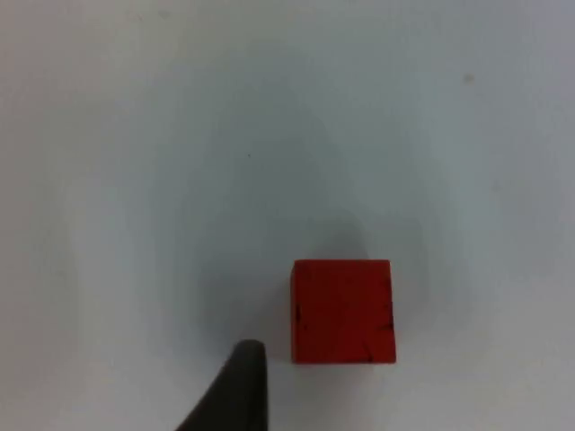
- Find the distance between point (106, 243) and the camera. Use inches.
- 13 in.
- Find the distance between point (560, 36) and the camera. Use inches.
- 15 in.
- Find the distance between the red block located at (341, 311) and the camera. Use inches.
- 10 in.
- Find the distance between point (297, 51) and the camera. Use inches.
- 14 in.
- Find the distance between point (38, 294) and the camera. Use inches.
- 12 in.
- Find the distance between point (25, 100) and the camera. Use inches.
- 14 in.
